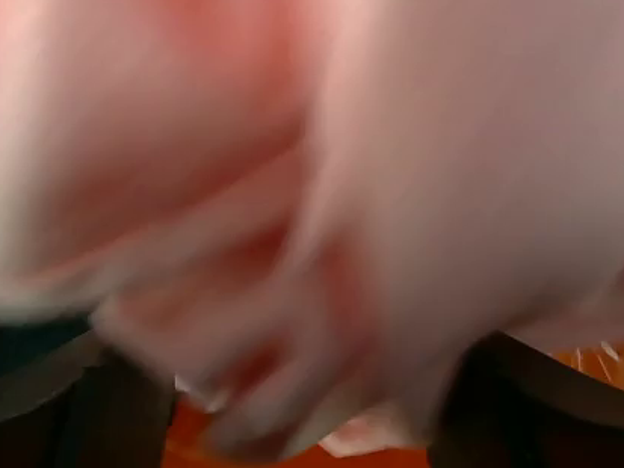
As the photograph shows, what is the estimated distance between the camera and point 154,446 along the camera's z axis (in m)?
0.123

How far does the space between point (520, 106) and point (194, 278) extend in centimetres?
5.6

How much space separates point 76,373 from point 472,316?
0.061m

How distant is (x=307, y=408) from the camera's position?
99 mm

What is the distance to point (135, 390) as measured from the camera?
0.108m

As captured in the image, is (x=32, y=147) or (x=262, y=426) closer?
(x=32, y=147)

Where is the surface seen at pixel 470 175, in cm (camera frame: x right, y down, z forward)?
(2.2, -0.8, 8.4)

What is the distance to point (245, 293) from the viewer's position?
0.093m

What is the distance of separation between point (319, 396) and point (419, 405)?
0.020 m

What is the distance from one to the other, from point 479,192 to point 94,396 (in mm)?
64

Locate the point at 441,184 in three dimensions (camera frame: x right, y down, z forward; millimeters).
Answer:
(18, -7, 84)

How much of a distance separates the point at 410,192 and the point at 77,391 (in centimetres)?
5.4

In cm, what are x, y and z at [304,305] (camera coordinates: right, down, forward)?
(-0.1, 1.1, 9.2)

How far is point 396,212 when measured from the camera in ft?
0.280

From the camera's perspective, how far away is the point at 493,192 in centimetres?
8.6

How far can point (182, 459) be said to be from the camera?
0.184 m

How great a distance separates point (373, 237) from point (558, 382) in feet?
0.106

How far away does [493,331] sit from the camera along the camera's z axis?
0.334 ft

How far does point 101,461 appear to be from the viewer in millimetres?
91

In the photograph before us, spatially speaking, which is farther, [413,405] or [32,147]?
[413,405]
